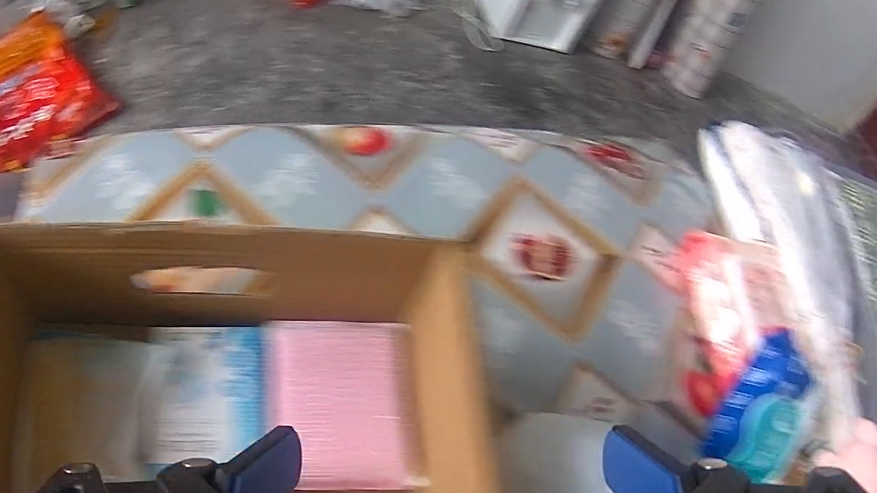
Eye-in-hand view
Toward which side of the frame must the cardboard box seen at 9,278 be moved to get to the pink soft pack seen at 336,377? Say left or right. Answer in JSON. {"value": "right"}
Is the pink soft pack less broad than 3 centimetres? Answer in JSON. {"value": false}
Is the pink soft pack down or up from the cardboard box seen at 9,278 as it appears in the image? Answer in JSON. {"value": "down"}
